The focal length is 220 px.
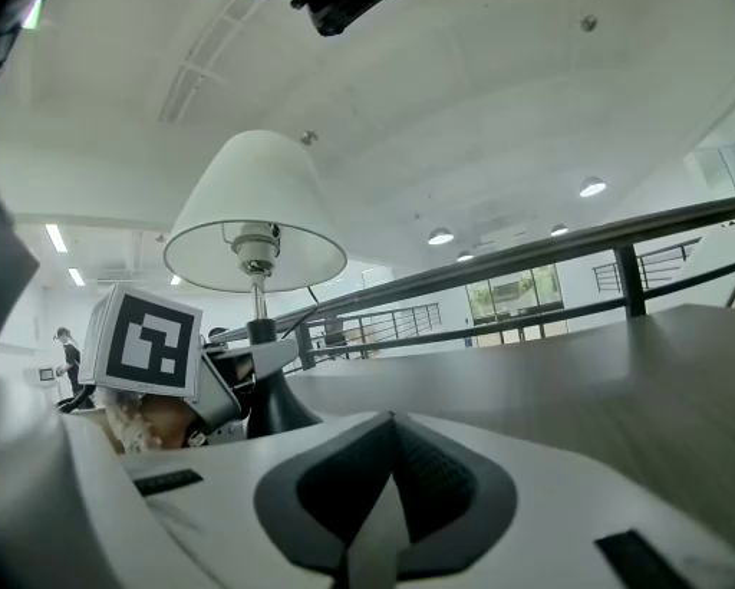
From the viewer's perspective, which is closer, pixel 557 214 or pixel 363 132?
pixel 363 132

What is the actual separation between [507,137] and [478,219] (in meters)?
2.600

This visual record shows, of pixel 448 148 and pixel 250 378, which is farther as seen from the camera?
pixel 448 148

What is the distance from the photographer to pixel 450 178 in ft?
12.073

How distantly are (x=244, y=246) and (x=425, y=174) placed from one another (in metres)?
4.140

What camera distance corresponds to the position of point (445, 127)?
2572 millimetres

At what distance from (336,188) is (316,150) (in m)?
0.720

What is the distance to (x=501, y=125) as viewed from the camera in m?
2.403

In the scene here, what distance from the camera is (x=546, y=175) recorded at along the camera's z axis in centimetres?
327.9

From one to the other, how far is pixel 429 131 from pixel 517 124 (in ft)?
4.548

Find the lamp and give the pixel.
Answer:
[257,206]

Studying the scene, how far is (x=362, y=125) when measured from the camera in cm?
254.2

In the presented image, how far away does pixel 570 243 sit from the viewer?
1.516ft

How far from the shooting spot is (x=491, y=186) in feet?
12.443

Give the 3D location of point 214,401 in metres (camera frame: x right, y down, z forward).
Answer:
(-0.102, 0.068, 0.121)

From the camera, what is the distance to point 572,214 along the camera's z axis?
387.1 centimetres

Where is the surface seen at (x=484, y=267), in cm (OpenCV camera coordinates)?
(37.5, -8.9, 63.4)

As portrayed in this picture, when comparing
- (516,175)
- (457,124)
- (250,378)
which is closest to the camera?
(250,378)
